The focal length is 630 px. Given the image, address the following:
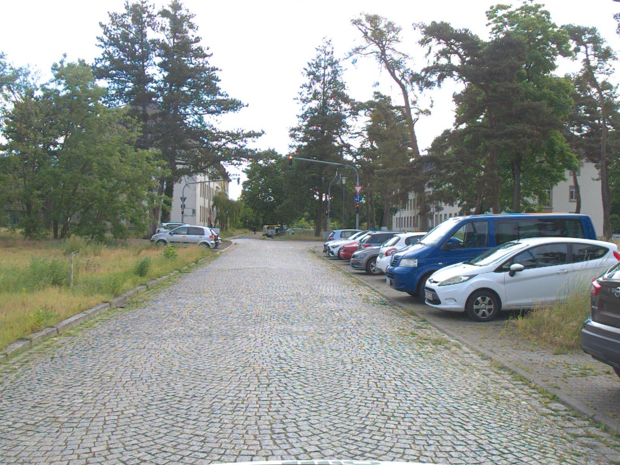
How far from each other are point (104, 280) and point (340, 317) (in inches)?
225

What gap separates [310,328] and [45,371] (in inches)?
172

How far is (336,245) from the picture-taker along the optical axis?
3250cm

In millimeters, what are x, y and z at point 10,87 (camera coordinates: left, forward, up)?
(16044, 33207, 7417)

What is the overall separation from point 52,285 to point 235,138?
149 feet

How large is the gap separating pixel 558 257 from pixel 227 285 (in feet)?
27.2

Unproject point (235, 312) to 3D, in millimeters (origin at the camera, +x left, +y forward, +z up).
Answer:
(1355, 11298, -1376)

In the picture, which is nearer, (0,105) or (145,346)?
(145,346)

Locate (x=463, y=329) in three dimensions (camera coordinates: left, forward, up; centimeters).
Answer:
(-256, 1051, -154)

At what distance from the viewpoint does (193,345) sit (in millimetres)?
8229

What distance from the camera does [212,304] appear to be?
12.5 m

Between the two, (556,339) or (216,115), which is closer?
(556,339)

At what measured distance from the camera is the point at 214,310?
38.1 ft

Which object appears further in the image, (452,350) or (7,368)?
(452,350)

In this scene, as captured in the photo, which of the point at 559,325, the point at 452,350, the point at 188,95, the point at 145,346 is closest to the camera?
the point at 145,346

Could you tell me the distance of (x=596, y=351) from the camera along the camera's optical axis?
6488 mm

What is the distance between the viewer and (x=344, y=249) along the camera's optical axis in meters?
28.5

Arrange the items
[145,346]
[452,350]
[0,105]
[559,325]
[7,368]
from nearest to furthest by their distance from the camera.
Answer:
1. [7,368]
2. [145,346]
3. [452,350]
4. [559,325]
5. [0,105]

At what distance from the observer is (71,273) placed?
13593mm

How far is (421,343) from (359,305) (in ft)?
14.1

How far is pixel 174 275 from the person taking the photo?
20.1 metres

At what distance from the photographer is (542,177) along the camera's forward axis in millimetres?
47769

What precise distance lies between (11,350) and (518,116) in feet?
121
